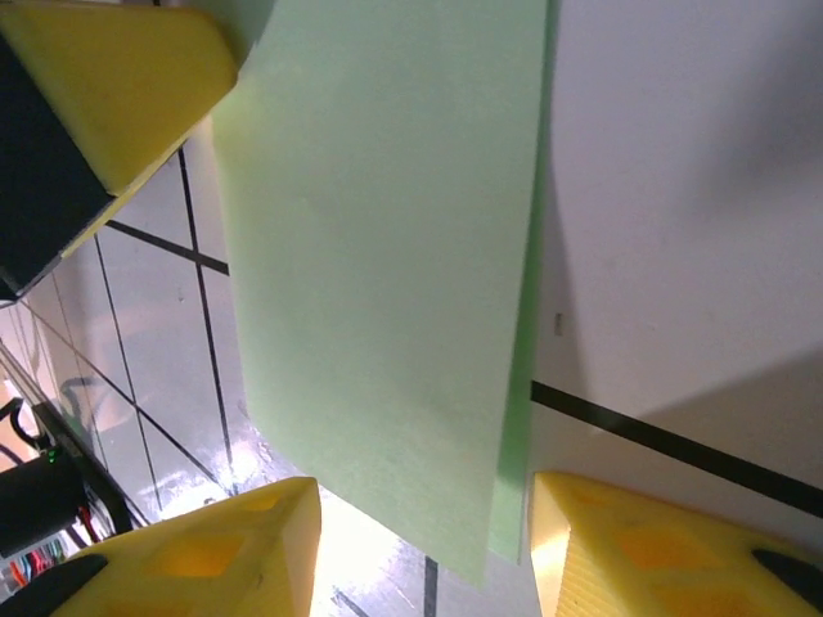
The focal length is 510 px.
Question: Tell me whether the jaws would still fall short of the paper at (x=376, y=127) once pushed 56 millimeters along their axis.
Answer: no

